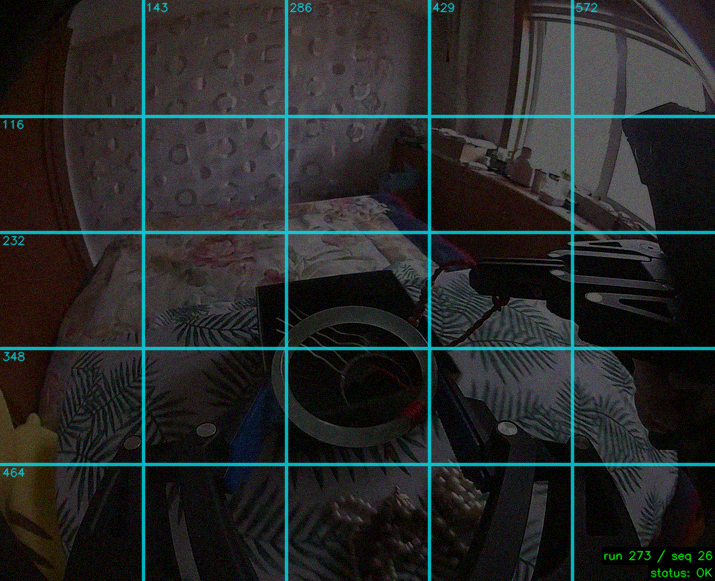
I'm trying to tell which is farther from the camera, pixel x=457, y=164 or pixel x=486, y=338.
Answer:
pixel x=457, y=164
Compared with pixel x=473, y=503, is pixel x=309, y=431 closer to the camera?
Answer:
yes
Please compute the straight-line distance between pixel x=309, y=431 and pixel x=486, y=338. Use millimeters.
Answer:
250 millimeters
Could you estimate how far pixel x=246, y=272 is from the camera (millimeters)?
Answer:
799 millimeters
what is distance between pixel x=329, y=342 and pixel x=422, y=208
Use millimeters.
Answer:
1829 millimeters
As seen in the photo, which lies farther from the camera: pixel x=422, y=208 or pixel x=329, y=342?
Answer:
pixel x=422, y=208
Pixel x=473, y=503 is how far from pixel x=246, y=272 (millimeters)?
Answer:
817 millimeters
